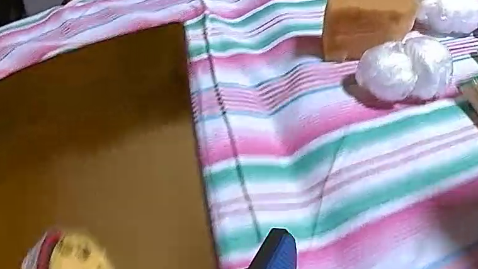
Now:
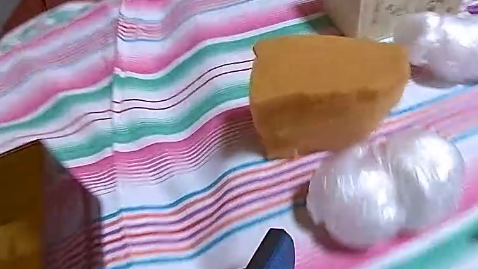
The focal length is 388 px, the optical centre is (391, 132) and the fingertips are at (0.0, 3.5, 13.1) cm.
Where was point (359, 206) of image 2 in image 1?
[390, 71]
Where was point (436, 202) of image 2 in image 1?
[435, 77]
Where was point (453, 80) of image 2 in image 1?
[443, 32]
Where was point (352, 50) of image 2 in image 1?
out of view
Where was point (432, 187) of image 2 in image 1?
[434, 66]
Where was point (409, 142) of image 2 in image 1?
[420, 40]
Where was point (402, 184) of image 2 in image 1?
[416, 62]
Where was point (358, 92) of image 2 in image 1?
[389, 13]
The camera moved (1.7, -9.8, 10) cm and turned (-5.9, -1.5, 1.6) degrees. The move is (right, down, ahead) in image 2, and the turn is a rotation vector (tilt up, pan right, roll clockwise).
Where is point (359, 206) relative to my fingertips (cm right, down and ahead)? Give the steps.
In image 1: (390, 71)
Lens distortion: small
Corrected for the turn = (390, 71) rotated by (5.9, 1.5, -1.6) degrees = (398, 29)
Shift in y = 29 − 206 = -177 px
Pixels from centre = 29 − 132 = -103 px
Depth = (focal length × move down − pixels from centre × move ahead) ÷ shift = (388 × (-9.8) − (-103) × 10) ÷ (-177) = (-3802.4 − (-1030)) ÷ (-177) = -2772.4 ÷ (-177) = 15.7 cm
Right of the camera = (x − centre x) × depth ÷ focal length = (359 − 391) × 15.7 ÷ 388 = -1.3 cm
Down from the camera = (y − centre y) × depth ÷ focal length = (206 − 132) × 15.7 ÷ 388 = 3.0 cm
Offset = (right, down, depth) − fingertips = (-1.3, 3.0, 15.7) − (0.0, 3.5, 13.1) = (-1.3, -0.5, 2.6) cm
Would the fingertips close on that exact spot? no
